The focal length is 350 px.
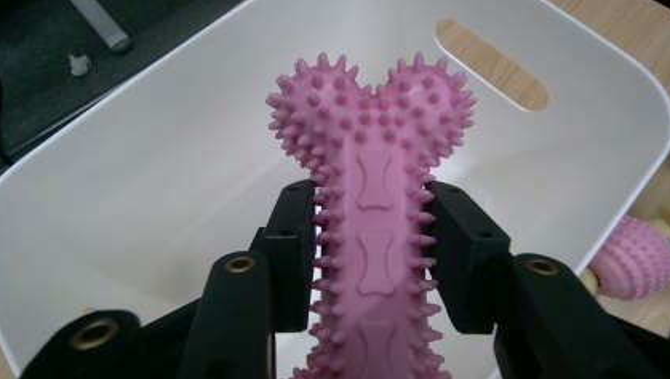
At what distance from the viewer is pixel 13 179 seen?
14.1 cm

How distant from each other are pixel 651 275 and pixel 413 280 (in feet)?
0.732

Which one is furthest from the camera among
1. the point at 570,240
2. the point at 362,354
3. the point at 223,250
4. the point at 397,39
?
the point at 223,250

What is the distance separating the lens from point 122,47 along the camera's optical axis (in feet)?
3.772

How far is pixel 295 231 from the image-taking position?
77mm

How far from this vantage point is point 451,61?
229 millimetres

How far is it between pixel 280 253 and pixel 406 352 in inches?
1.44

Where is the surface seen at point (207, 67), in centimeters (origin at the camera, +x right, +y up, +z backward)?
(-6.6, 6.2, -17.8)

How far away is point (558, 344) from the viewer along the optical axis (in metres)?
0.052

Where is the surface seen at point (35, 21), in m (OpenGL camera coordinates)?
(-1.062, 0.596, -1.228)

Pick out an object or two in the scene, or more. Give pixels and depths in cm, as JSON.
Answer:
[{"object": "pink spiky rubber bone", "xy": [374, 229], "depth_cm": 8.7}]

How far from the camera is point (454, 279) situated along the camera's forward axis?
0.081m

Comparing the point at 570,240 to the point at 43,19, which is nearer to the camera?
the point at 570,240

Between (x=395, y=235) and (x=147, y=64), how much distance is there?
1.318 meters

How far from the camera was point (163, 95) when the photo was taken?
0.559 feet

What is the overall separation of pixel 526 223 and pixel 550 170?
0.126 feet

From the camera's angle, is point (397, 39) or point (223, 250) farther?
point (223, 250)

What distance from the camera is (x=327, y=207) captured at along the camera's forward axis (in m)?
0.090
